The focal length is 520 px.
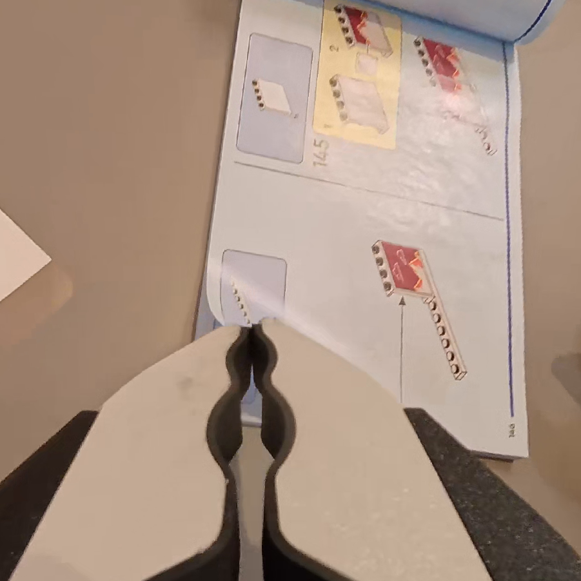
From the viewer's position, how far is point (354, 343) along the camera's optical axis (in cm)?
19.2

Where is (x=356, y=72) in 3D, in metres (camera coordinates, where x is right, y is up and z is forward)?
(0.026, 0.087, 0.234)

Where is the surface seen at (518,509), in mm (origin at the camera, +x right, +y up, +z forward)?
(33, -33, 75)

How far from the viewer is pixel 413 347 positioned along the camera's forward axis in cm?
19.7

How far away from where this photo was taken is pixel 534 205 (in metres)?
0.243

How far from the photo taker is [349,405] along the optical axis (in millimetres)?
95

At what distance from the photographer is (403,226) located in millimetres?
215

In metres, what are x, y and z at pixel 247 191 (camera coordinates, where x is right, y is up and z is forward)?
(-0.017, 0.035, 0.202)

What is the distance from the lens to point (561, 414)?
209 mm

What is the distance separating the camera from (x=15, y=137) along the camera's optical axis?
187mm

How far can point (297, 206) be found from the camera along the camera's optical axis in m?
0.205

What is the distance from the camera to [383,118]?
230 mm
